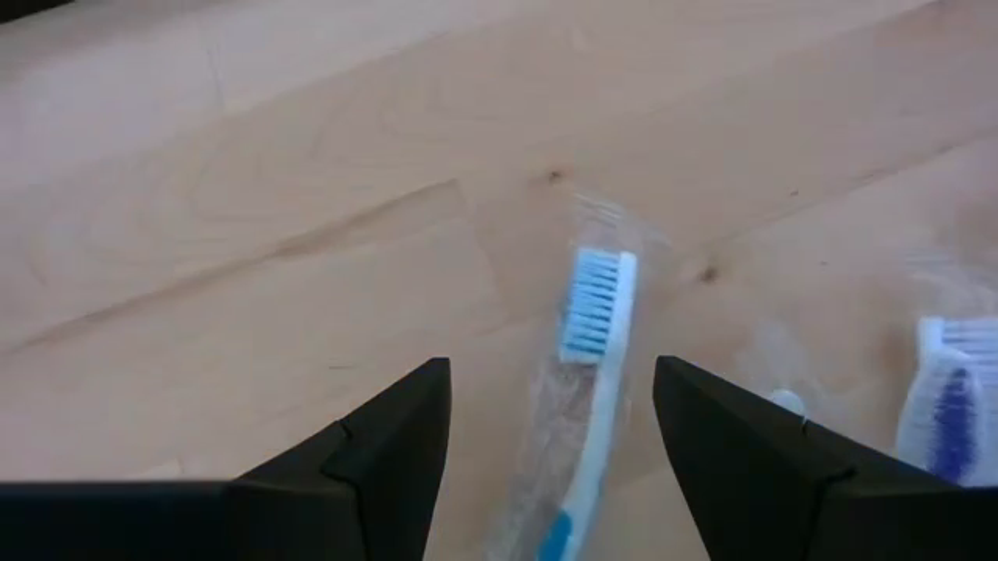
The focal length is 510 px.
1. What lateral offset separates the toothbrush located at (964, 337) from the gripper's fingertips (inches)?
3.9 in to the right.
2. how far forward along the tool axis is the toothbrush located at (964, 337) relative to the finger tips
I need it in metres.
About 0.011 m.
